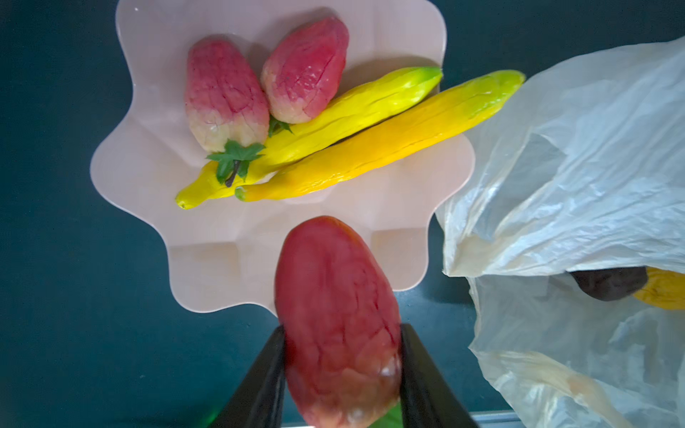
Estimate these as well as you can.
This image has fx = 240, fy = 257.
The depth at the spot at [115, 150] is 156 mm.
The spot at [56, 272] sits 222 mm from the camera.
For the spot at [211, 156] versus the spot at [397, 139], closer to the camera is the spot at [211, 156].
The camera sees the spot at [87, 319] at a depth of 237 mm.
